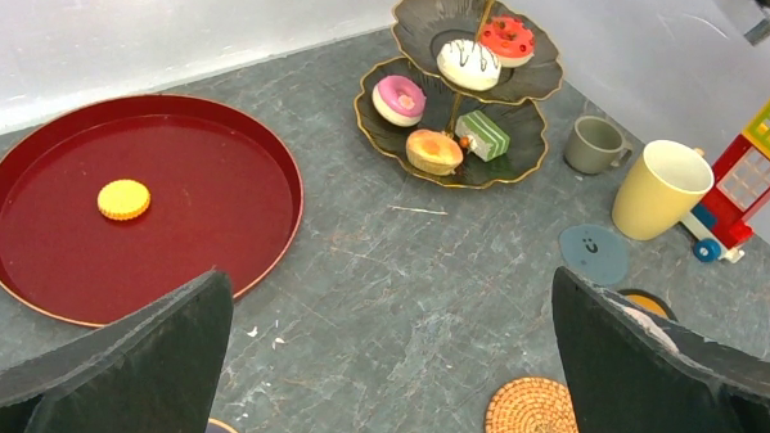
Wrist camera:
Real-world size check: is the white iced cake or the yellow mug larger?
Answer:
yellow mug
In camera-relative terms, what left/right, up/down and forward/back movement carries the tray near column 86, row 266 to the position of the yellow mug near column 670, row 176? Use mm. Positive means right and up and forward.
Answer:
[601, 92, 115]
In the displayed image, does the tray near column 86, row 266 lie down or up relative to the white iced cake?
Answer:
down
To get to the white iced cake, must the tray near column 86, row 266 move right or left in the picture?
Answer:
right
